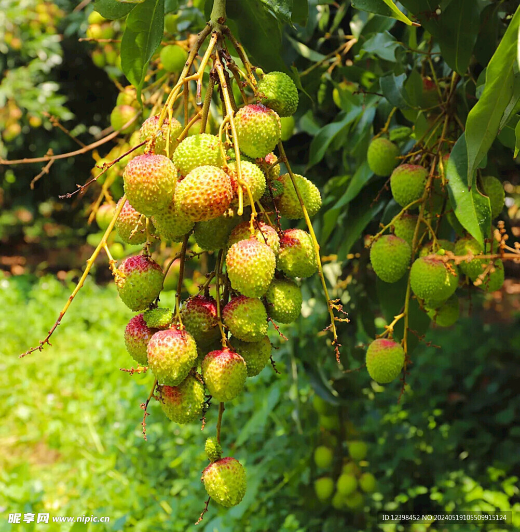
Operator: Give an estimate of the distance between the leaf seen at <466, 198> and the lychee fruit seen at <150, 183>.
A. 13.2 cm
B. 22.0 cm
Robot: B
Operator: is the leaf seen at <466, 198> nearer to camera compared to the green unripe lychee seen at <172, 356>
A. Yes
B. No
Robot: B
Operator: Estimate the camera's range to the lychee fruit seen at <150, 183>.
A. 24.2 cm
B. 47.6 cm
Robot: B
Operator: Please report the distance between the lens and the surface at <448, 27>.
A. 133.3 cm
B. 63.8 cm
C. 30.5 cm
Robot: B
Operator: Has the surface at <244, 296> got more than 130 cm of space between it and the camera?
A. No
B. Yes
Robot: A
